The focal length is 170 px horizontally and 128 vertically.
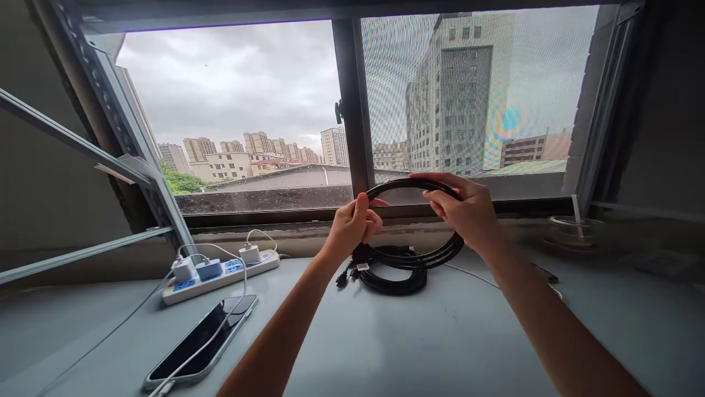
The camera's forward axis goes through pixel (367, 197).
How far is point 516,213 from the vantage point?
56.1 centimetres

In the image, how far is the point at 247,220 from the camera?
95.0 cm

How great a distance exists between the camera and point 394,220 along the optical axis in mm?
600

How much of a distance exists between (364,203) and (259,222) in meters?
0.956

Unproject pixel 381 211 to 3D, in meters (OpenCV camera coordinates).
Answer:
(0.049, 0.064, 0.614)

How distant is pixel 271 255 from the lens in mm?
507

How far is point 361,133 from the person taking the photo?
50.1 centimetres

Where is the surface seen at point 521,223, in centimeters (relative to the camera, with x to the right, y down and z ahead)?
(46.6, 10.3, 52.8)

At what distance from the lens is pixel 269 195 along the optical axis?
597 mm

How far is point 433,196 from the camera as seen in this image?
7.33 inches

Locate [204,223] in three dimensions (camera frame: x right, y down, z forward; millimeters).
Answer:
(-925, 194, 989)

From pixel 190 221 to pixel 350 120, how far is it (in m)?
1.178

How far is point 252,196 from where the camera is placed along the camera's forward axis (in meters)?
0.599

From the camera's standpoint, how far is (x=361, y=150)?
50.8 cm
